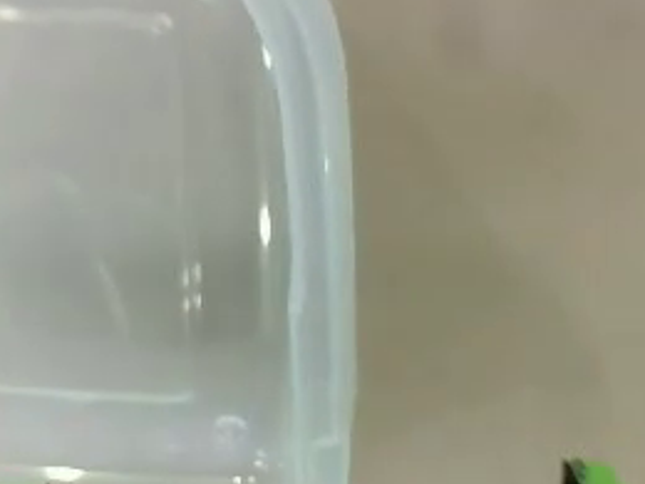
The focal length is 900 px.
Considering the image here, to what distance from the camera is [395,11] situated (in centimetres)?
20.3

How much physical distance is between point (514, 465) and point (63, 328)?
138 millimetres

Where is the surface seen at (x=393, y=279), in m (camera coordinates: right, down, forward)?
(0.018, 0.010, 0.234)

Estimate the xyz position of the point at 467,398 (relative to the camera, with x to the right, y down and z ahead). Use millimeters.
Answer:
(41, 43, 248)

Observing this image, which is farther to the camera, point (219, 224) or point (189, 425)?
point (189, 425)

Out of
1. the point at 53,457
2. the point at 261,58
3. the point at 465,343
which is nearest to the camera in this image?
the point at 261,58

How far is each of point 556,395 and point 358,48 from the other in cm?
11.1

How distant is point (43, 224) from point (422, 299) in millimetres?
104

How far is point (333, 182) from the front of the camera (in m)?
0.22

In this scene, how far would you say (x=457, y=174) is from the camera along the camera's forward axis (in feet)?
0.72

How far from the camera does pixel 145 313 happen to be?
24.7 cm

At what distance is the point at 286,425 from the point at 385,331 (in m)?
0.04

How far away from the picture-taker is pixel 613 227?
0.22 m

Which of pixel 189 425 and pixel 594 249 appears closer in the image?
pixel 594 249

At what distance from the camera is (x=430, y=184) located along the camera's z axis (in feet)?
0.73

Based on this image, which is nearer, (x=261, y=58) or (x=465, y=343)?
(x=261, y=58)

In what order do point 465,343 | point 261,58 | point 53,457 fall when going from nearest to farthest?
point 261,58
point 465,343
point 53,457

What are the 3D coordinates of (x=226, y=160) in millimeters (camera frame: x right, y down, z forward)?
(-24, -20, 223)

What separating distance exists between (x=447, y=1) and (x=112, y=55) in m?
0.08

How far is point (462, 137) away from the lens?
215 millimetres

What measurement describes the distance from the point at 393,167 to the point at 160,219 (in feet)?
0.20

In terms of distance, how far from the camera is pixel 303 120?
213 mm

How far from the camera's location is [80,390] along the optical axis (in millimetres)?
262
